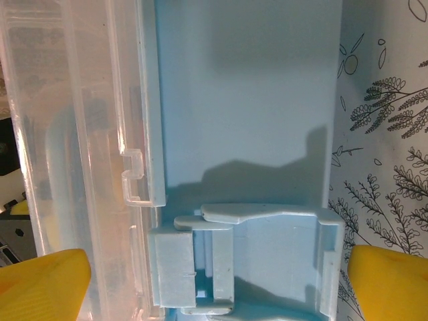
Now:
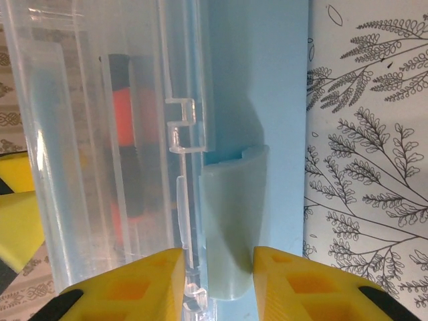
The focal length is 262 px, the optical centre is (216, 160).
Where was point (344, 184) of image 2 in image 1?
[409, 234]
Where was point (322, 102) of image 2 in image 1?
[389, 123]
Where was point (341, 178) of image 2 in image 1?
[406, 225]
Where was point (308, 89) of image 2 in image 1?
[374, 105]
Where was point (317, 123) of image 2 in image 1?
[382, 148]
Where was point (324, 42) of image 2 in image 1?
[399, 44]
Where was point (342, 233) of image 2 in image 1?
hidden
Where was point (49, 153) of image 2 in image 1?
moved
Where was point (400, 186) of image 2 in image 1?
out of view
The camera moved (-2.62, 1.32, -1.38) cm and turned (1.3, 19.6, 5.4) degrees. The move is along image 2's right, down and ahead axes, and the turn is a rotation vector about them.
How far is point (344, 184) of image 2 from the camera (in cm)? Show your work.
In image 1: (409, 234)
Lens distortion: small
With the camera's turn undone = (409, 234) rotated by (-1.3, -19.6, -5.4) degrees = (301, 216)
Parallax in x = 301 - 344 = -43 px
Pixels from centre = 301 - 216 = 85 px
Depth = (focal length * move right - pixels from centre * move ahead) / parallax = (262 * (-2.62) - 85 * (-1.38)) / (-43) = (-686.44 - (-117.3)) / (-43) = -569.14 / (-43) = 13.2 cm
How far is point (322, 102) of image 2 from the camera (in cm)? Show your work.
In image 1: (389, 123)
Lens distortion: small
With the camera's turn undone = (389, 123) rotated by (-1.3, -19.6, -5.4) degrees = (277, 124)
Parallax in x = 277 - 322 = -45 px
Pixels from centre = 277 - 216 = 61 px
Depth = (focal length * move right - pixels from centre * move ahead) / parallax = (262 * (-2.62) - 61 * (-1.38)) / (-45) = (-686.44 - (-84.18)) / (-45) = -602.26 / (-45) = 13.4 cm
